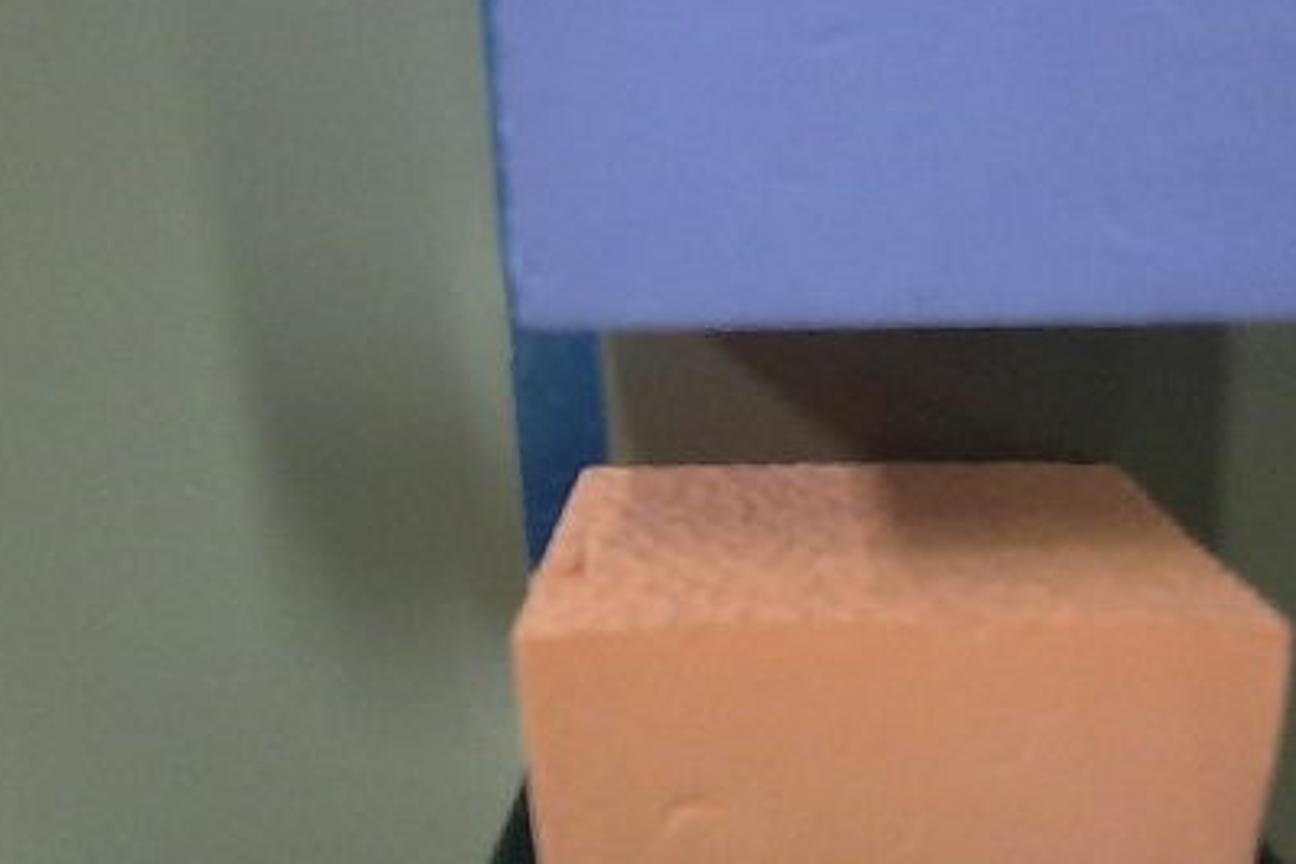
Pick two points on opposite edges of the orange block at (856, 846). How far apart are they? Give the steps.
Physical size ≈ 5.6 cm
Edges: (540, 846), (1252, 846)
Size in the image = 1252 - 540 = 712 px
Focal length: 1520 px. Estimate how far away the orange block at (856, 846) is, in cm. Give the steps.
Distance = focal length * physical size / size in the image = 1520 * 5.6 / 712 = 12.0 cm
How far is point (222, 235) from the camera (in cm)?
16.5
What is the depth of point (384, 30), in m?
0.161
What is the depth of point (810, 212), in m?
0.102
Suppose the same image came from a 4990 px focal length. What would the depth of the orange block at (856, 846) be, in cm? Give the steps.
Distance = focal length * physical size / size in the image = 4990 * 5.6 / 712 = 39.2 cm
